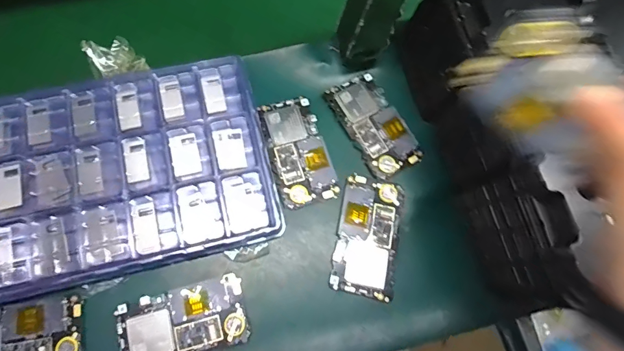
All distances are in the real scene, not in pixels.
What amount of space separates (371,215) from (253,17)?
357 millimetres

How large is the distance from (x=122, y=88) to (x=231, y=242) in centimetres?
20.7

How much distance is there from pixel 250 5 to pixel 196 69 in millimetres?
210

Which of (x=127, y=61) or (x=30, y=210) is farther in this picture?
(x=127, y=61)

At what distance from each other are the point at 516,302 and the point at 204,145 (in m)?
0.36

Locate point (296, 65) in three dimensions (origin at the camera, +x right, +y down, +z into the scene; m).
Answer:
(-0.020, -0.136, 0.477)

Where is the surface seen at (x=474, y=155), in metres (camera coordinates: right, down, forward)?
(0.168, -0.023, 0.434)

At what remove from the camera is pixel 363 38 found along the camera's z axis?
0.43 m

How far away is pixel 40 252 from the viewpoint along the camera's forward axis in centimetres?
36.6

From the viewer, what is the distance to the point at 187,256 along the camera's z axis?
38.9cm

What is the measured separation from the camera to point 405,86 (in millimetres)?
504

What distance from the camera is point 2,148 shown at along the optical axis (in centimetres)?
37.7

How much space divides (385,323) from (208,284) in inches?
7.23

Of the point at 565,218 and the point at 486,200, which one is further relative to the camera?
the point at 486,200

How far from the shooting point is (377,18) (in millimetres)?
402

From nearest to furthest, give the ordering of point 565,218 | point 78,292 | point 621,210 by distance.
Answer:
point 621,210 < point 565,218 < point 78,292

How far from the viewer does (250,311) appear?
40.7 cm

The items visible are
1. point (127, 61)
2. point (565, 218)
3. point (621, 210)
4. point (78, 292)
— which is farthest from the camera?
point (127, 61)

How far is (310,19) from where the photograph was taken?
61.1 centimetres

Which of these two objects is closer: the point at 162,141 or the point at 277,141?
the point at 162,141

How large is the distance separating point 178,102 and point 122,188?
0.11 meters

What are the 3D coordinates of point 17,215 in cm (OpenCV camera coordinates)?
(-29.0, 3.9, 36.4)

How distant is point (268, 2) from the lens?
582 millimetres
